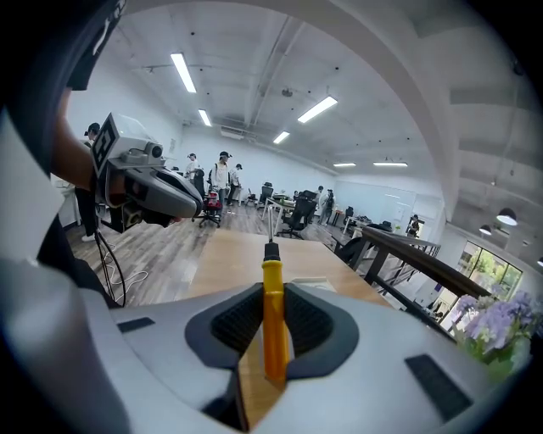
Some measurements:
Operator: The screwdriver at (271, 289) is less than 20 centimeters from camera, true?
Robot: yes
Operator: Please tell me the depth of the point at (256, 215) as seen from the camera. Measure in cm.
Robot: approx. 435.4 centimeters
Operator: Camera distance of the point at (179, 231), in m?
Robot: approx. 2.073 meters
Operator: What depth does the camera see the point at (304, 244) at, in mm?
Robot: approx. 896 millimeters
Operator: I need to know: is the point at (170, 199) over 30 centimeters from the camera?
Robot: no
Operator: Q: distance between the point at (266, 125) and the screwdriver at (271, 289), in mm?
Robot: approx. 5873 millimeters
